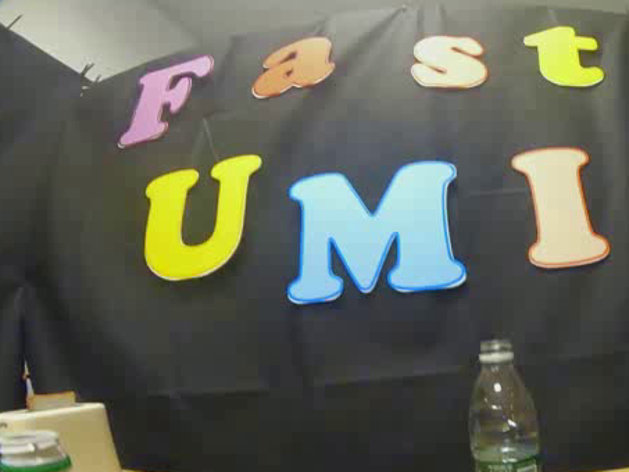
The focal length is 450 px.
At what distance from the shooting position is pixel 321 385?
841 mm

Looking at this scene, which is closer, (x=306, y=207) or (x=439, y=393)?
(x=439, y=393)

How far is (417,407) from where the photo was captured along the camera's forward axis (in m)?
0.756

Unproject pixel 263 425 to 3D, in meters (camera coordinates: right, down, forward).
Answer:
(-0.130, 0.420, 0.862)

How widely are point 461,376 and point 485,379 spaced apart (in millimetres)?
436

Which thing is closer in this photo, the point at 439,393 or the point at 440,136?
the point at 439,393

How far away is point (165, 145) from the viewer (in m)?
1.268

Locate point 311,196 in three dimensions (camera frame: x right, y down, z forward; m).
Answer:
(-0.010, -0.097, 0.996)

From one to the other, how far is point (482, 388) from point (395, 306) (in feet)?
1.605

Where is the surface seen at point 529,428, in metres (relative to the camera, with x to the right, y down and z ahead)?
(0.173, 0.184, 0.315)

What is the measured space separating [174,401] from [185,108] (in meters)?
0.907

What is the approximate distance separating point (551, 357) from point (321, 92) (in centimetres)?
89.2

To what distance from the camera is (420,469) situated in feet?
2.337

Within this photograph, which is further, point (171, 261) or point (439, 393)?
point (171, 261)

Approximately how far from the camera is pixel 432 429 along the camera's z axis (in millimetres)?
730

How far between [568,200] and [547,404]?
18.15 inches

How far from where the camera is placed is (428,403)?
751mm

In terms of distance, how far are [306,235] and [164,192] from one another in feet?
1.586

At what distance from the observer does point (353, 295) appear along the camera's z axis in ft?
2.884

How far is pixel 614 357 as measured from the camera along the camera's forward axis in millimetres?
646

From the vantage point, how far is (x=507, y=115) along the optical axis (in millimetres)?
919
